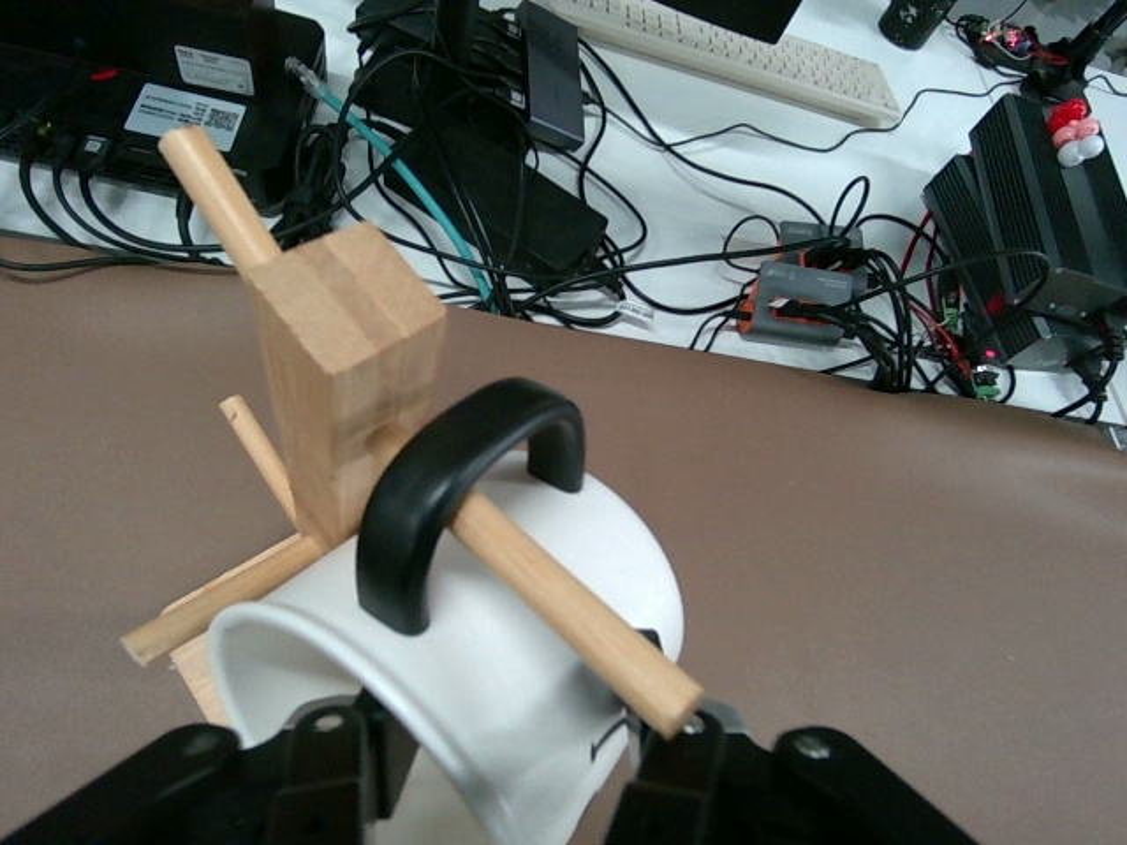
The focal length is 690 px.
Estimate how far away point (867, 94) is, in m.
0.822
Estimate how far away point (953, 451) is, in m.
0.611
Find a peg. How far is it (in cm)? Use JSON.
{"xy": [567, 611], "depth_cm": 11.3}
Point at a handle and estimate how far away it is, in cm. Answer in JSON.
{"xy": [462, 492], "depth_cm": 11.9}
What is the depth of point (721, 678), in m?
0.460
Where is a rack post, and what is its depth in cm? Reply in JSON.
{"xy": [344, 365], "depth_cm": 11.2}
